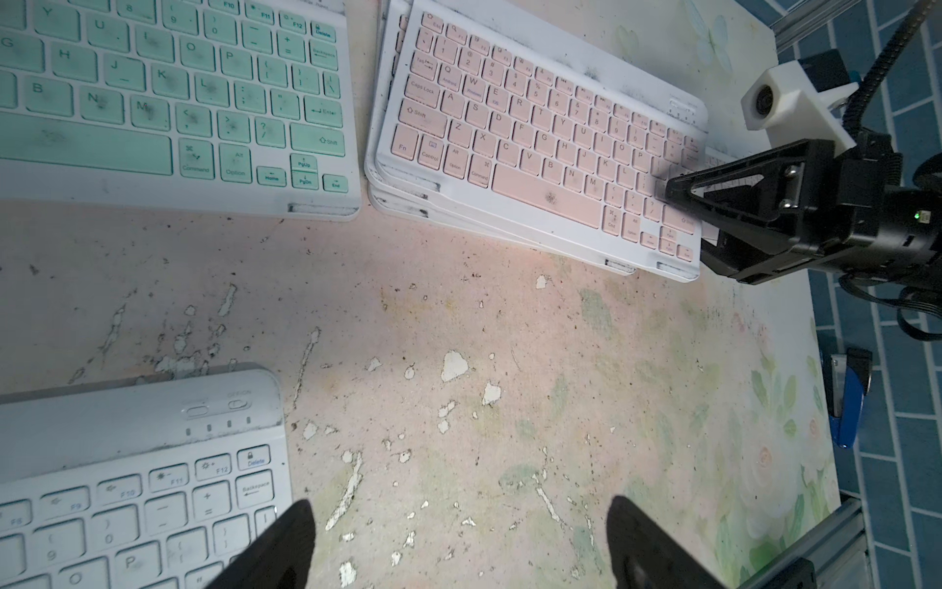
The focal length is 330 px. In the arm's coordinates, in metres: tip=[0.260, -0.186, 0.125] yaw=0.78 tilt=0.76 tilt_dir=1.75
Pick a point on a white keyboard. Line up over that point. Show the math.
White keyboard: pixel (119, 514)
Spot straight below the gripper: (372, 421)
Gap right in the image ≈ -0.107 m
Gap up in the image ≈ -0.027 m
Image right, in the arm's axes = (cos(yaw), sin(yaw)) = (cos(0.78), sin(0.78)) = (0.711, 0.703)
Image up, in the arm's axes = (-sin(yaw), cos(yaw)) = (-0.703, 0.711)
Move = gap right × image right + gap up × image up = -0.107 × (0.711, 0.703) + (-0.027) × (-0.703, 0.711) = (-0.057, -0.094) m
Goal = tip + move = (0.260, -0.186) + (-0.057, -0.094) = (0.203, -0.280) m
Length of the move = √((-0.057)² + (-0.094)²) = 0.110 m
Lined up to begin with (within 0.02 m)? 0.110 ≥ 0.02, so no
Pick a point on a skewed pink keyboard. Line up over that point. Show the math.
Skewed pink keyboard: pixel (498, 123)
Spot straight below the gripper: (372, 421)
Gap right in the image ≈ 0.069 m
Gap up in the image ≈ 0.179 m
Image right, in the arm's axes = (cos(yaw), sin(yaw)) = (cos(0.78), sin(0.78)) = (0.711, 0.703)
Image up, in the arm's axes = (-sin(yaw), cos(yaw)) = (-0.703, 0.711)
Move = gap right × image right + gap up × image up = 0.069 × (0.711, 0.703) + 0.179 × (-0.703, 0.711) = (-0.077, 0.176) m
Goal = tip + move = (0.260, -0.186) + (-0.077, 0.176) = (0.183, -0.010) m
Length of the move = √((-0.077)² + 0.176²) = 0.192 m
Lined up to begin with (within 0.02 m)? 0.192 ≥ 0.02, so no
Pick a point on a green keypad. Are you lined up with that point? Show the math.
Green keypad: pixel (73, 60)
Spot straight below the gripper: (372, 421)
Gap right in the image ≈ -0.139 m
Gap up in the image ≈ 0.160 m
Image right, in the arm's axes = (cos(yaw), sin(yaw)) = (cos(0.78), sin(0.78)) = (0.711, 0.703)
Image up, in the arm's axes = (-sin(yaw), cos(yaw)) = (-0.703, 0.711)
Move = gap right × image right + gap up × image up = -0.139 × (0.711, 0.703) + 0.160 × (-0.703, 0.711) = (-0.211, 0.016) m
Goal = tip + move = (0.260, -0.186) + (-0.211, 0.016) = (0.049, -0.170) m
Length of the move = √((-0.211)² + 0.016²) = 0.212 m
Lined up (within 0.02 m)? 0.212 ≥ 0.02, so no
